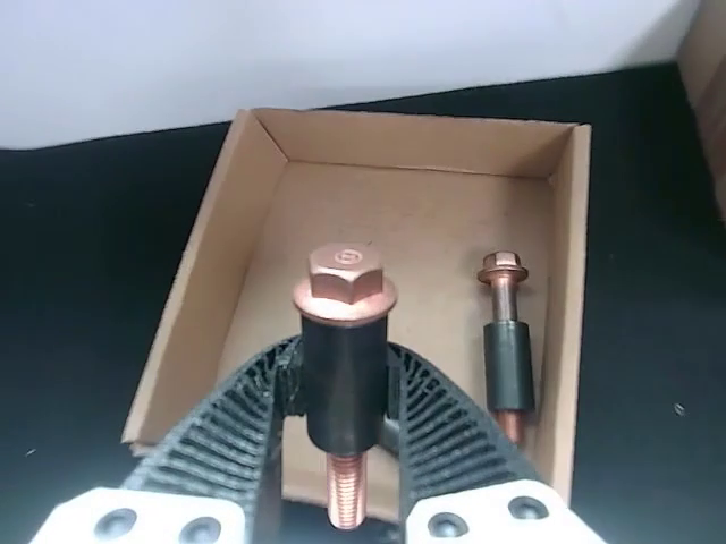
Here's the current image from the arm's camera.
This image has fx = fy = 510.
**I want to know how far the open cardboard box @ (217,243) is from the camera. Give it in millimeters. A rough figure will do. Spell it out.**
two hundred forty-four millimetres

**What's the distance between the spot at pixel (231,306) and the open cardboard box @ (217,243)? Give it in millimeters. A rough figure will do. Spell it out.**
thirty-three millimetres

**Depth to the spot at pixel (724,107), please. Give it in millimeters. A rough figure will do. Spell it out.**
two hundred twenty millimetres

**If I'm looking through this camera, how far away is the spot at pixel (547,170)? Give it in millimeters. A rough figure will do. Spell it out.**
two hundred forty-three millimetres

**Depth estimate for the spot at pixel (59,457), please. Give it in millimeters. A rough figure will do. Spell it out.**
two hundred forty-seven millimetres

**What depth does the camera see the spot at pixel (32,44) at? Give it in millimeters. A rough figure will do. Spell it out.**
two hundred fifty-nine millimetres

**does the spot at pixel (330,24) exceed 600 millimetres in distance from the camera
(Y/N)**
N

